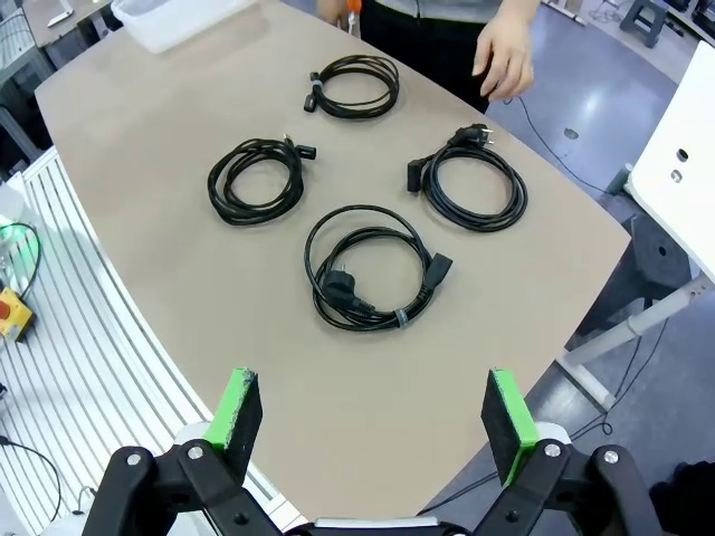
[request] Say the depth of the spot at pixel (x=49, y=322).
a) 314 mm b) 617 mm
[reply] b
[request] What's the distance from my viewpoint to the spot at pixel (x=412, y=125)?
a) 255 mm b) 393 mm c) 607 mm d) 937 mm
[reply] c
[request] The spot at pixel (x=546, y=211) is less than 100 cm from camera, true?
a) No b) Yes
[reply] b
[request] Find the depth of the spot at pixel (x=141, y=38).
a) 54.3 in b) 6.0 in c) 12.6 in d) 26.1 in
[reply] d
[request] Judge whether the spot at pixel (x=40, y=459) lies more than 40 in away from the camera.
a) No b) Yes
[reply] a
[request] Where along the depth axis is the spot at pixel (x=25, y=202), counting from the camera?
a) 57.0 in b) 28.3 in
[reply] b
